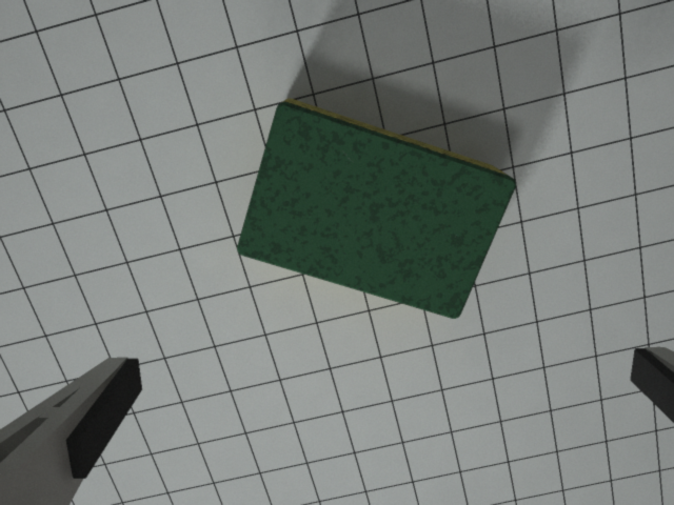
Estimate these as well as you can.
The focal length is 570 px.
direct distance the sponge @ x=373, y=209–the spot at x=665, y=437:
19 centimetres
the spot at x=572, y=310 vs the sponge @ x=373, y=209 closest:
the sponge @ x=373, y=209
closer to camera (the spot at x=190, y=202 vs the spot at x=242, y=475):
the spot at x=190, y=202
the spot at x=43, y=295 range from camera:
24 centimetres
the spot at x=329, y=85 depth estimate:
22 centimetres
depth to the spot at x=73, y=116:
22 centimetres
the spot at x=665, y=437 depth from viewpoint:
27 centimetres
